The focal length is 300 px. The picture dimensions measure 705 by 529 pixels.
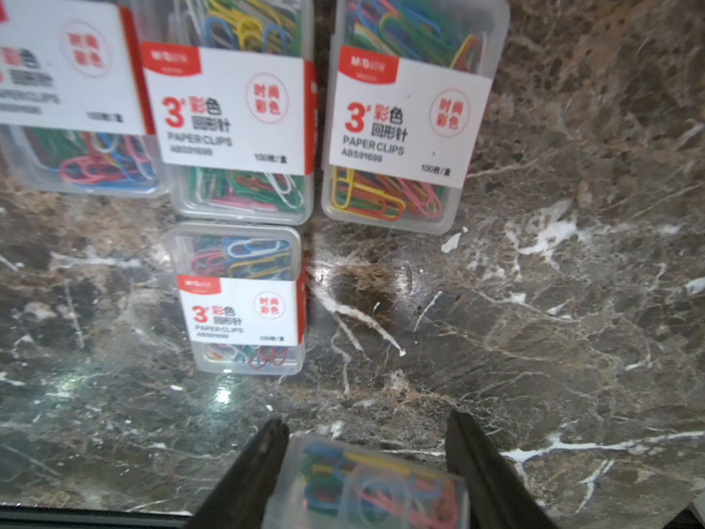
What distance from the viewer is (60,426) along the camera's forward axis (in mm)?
207

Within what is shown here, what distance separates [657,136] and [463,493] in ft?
0.489

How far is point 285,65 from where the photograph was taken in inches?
3.56

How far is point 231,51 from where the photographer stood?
0.293ft

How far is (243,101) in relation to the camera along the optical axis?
9.5cm

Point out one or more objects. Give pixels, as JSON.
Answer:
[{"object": "eighth case", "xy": [367, 485]}]

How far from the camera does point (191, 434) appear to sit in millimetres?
207

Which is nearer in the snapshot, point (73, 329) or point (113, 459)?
point (73, 329)

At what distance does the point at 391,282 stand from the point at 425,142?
7.0cm

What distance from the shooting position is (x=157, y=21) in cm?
8.9

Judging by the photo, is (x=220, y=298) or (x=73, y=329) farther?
(x=73, y=329)

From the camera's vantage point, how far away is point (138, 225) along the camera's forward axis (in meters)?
0.142

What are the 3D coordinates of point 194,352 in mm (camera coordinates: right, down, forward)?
(-74, 38, 143)

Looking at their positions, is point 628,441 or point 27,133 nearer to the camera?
point 27,133

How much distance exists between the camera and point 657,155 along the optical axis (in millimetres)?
119

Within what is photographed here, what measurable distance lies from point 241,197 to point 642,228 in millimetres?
180

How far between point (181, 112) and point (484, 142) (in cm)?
11.1

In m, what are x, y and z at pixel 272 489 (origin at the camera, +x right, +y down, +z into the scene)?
(-0.022, 0.058, 0.083)
